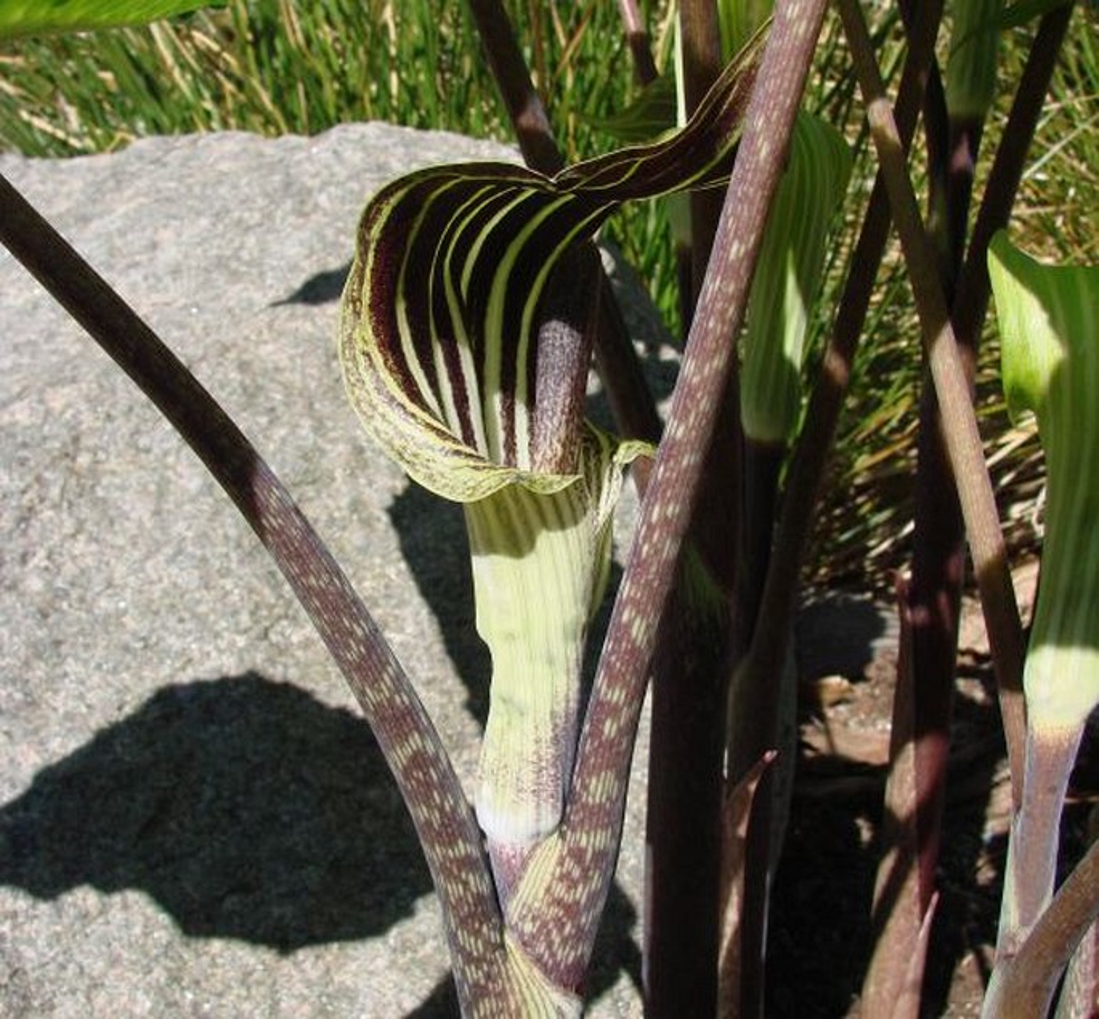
Please give distance of the pale green flower tube at [538, 637] from the jack-in-the-pulpit flower at [514, 416]. I need it in inches.
1.2in

Can you tell how far pixel [193, 522] is from the camera (inches)?
17.4in

What's the depth to the jack-in-the-pulpit flower at [514, 416] (inches)?
12.4in

